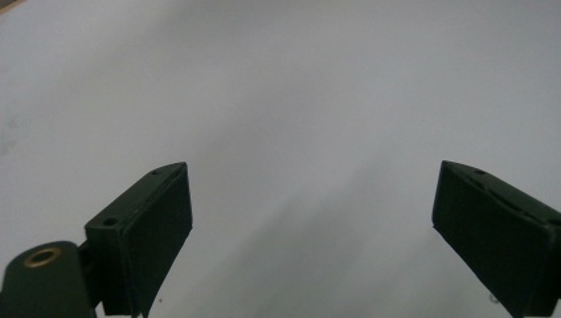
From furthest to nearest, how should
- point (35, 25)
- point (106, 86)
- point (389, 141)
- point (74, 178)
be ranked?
point (35, 25) → point (106, 86) → point (74, 178) → point (389, 141)

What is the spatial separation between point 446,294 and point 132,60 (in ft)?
0.809

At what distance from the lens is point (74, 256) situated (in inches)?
2.39

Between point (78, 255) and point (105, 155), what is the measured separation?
0.452 ft

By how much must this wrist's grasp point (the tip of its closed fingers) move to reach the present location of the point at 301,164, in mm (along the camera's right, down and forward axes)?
(1, -4, 42)

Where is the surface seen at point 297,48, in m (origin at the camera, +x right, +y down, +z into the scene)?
(0.011, -0.076, 0.197)

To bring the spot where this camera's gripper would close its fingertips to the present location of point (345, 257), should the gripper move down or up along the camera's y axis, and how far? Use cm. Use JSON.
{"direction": "down", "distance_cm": 3.7}

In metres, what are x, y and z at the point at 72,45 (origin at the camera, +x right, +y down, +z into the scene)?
(-0.177, -0.096, 0.242)

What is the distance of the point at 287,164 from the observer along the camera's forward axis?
0.514 ft

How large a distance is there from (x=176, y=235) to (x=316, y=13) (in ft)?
0.614

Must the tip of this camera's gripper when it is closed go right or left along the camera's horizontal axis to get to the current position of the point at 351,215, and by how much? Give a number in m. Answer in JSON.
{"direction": "right", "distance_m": 0.024}

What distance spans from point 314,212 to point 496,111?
11.1 centimetres

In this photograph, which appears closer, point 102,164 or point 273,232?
point 273,232

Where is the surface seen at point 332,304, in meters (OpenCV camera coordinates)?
(0.022, 0.062, 0.123)

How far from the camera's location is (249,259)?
0.449ft

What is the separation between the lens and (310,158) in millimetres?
156

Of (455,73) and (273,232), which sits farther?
(455,73)

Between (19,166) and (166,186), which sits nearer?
(166,186)

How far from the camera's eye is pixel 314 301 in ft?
0.408

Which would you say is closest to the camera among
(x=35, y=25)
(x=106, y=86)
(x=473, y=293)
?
(x=473, y=293)

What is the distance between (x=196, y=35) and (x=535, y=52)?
0.726 ft

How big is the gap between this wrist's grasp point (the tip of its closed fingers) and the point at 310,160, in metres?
0.043

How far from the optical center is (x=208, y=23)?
0.739ft

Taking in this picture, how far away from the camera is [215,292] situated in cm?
13.3

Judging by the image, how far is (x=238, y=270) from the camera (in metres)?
0.135

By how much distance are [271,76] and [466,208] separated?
13.9cm

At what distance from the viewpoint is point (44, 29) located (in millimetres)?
260
